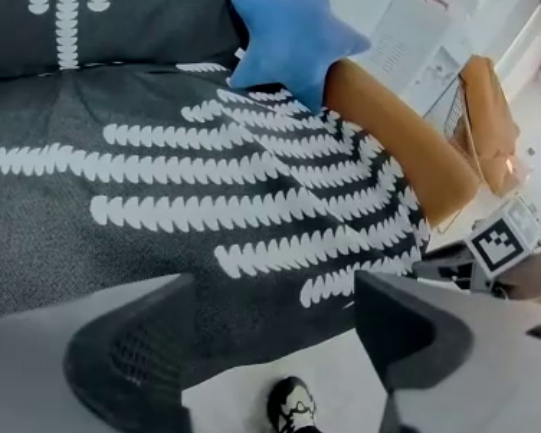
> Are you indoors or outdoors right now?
Indoors
> Can you tell how far the single blue star cushion seen at (x=289, y=36) is from the camera? Round it. Tell me briefly.
Approximately 34 cm.
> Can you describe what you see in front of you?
I'm looking down at a large piece of furniture covered in dark fabric with a white leaf-like pattern. A blue star-shaped cushion and a brownish-orange padded piece are at its far edge, with papers and other items beyond. Someone's shoe is on the pale floor between my gripper fingers, and a black-and-white square marker is off to the right.
> Could you estimate how much farther point (x=426, y=30) is from the camera than point (x=305, y=38)? Round it. Tell me briefly.
Looks like 12 cm.
> What's the range from the camera to point (x=131, y=179)? Round it. Tell me briefly.
Approximately 22 cm.
> Calculate the distance from point (x=258, y=276) to the single blue star cushion seen at (x=289, y=36). Round it. Tell me briefly.
Close to 44 cm.
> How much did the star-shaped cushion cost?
I can't tell its price by looking.
